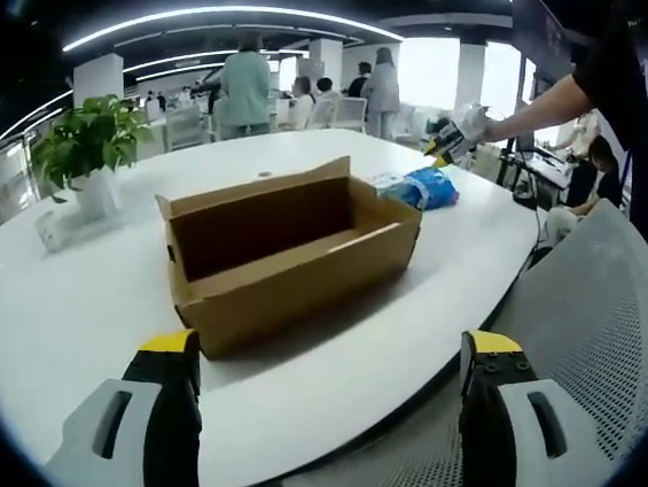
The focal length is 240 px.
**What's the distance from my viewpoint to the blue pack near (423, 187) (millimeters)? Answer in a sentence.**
Along the camera's viewing axis, the blue pack near (423, 187) is 478 mm out.

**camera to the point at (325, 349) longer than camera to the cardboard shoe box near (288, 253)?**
No

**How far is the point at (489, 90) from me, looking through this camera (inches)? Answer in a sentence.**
From where the picture was taken, the point at (489, 90) is about 128.1 in away.

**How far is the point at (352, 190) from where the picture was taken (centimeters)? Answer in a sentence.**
Along the camera's viewing axis, the point at (352, 190) is 39.2 cm out.

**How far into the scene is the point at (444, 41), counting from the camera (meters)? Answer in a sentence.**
The point at (444, 41) lies at roughly 3.405 m from the camera.

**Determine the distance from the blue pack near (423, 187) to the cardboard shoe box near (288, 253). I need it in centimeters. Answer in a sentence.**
The distance separating the blue pack near (423, 187) and the cardboard shoe box near (288, 253) is roughly 31.9 cm.

